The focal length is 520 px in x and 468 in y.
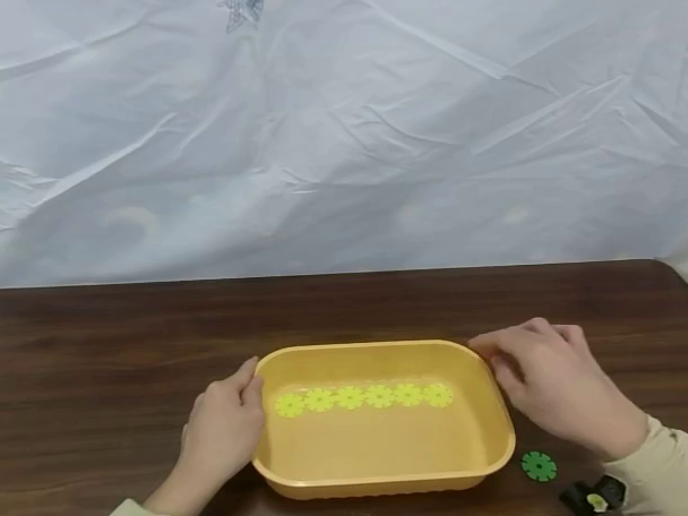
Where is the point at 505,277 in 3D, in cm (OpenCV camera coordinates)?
(23.3, 3.2, 76.4)

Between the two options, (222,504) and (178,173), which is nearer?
(222,504)

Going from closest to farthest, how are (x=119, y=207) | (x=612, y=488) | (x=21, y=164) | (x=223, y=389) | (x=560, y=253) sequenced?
(x=612, y=488) → (x=223, y=389) → (x=21, y=164) → (x=119, y=207) → (x=560, y=253)

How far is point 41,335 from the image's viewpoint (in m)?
0.629

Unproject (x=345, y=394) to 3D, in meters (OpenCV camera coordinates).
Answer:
(0.001, 0.168, 0.574)

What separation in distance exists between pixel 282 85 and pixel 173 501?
420 mm

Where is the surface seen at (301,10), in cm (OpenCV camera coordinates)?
(-3.7, -24.3, 47.2)

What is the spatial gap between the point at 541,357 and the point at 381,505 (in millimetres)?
212

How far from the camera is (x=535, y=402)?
426 millimetres

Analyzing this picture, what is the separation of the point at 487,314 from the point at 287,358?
0.277 m

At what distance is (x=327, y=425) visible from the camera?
1.771 ft

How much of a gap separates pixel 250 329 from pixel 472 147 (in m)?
0.354

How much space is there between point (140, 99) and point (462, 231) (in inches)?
16.57

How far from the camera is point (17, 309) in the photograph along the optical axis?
66.9 cm

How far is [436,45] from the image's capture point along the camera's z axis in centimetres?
48.5

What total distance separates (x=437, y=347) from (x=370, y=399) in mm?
98

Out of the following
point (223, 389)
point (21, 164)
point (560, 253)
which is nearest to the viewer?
point (223, 389)

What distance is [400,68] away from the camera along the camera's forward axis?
0.501 metres

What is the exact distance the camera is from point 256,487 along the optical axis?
49.3cm

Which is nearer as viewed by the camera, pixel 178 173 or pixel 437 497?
pixel 437 497

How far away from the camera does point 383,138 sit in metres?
0.548

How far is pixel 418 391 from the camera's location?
0.581 meters

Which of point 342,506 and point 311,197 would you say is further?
point 311,197
